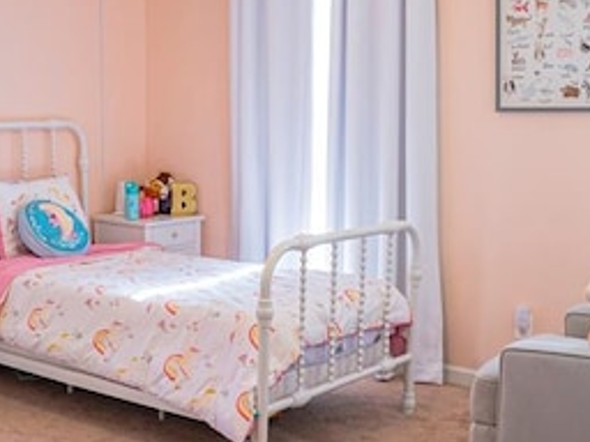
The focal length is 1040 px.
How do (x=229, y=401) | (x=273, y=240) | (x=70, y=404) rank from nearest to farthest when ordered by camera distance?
(x=229, y=401) → (x=70, y=404) → (x=273, y=240)

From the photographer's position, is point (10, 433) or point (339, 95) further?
point (339, 95)

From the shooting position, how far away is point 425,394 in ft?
16.0

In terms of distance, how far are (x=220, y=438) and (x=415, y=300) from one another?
119 cm

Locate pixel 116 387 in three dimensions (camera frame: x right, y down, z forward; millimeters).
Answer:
(-702, 660, 4047)

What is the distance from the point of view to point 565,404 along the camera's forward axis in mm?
3290

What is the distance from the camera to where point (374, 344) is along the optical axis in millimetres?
4463

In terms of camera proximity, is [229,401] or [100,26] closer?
[229,401]

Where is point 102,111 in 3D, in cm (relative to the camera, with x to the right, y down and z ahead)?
(-109, -62, 583)

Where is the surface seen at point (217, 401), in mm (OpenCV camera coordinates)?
(-275, 641, 3684)

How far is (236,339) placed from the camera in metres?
3.76

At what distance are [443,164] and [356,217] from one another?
490 millimetres

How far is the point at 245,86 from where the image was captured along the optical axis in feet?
18.1

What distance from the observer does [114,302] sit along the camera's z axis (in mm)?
4149

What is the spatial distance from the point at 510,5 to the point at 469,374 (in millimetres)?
1701

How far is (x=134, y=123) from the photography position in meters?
6.06

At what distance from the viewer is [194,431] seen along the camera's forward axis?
421 centimetres

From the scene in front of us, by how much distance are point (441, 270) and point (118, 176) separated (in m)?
1.98

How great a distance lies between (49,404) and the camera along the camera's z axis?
4.52m

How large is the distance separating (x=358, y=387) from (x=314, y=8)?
1.90 metres

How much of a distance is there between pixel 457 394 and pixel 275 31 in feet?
6.62

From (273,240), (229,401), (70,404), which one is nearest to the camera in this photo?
(229,401)

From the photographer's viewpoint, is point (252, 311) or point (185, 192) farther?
point (185, 192)
